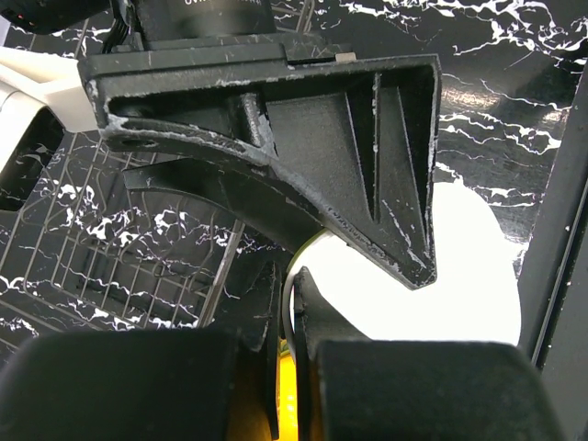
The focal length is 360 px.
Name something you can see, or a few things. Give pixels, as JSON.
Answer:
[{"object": "wire dish rack", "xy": [111, 266]}]

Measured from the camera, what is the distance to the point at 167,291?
0.416 meters

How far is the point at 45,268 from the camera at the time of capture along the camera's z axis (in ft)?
1.485

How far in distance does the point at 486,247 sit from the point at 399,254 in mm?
49

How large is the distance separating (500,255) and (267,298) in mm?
106

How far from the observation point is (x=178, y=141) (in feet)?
0.290

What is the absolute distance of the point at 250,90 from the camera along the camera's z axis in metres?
0.093

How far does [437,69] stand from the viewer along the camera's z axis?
11.3 cm

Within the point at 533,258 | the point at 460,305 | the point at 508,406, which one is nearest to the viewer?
the point at 508,406

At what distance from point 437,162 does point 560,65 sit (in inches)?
5.88

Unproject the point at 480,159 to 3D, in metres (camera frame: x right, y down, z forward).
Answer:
(0.186, -0.065, 0.358)

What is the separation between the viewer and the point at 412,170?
12.5cm

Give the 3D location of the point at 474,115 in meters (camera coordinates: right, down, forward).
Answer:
(0.183, -0.111, 0.362)

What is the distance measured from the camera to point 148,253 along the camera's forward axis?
16.72 inches

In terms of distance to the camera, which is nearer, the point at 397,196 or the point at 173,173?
the point at 397,196

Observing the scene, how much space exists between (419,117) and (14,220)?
54.0 cm

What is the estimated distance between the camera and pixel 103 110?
0.077 meters

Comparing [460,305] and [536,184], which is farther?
[536,184]
